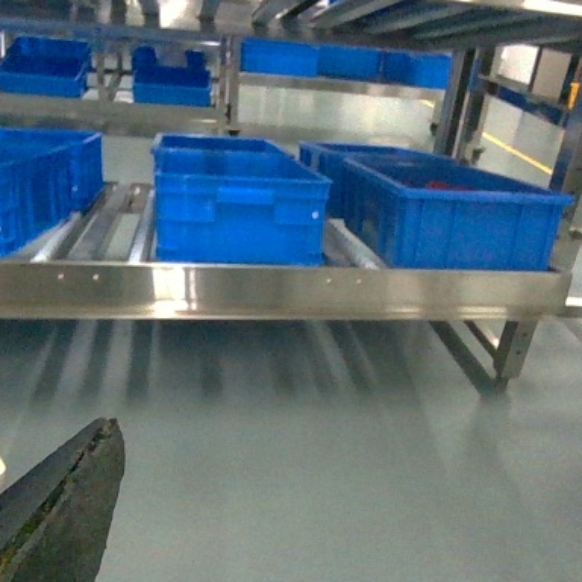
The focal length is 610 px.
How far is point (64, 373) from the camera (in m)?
1.378
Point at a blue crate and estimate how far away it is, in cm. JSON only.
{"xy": [496, 223], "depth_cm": 115.6}
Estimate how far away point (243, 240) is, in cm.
113.6
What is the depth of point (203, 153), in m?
1.442
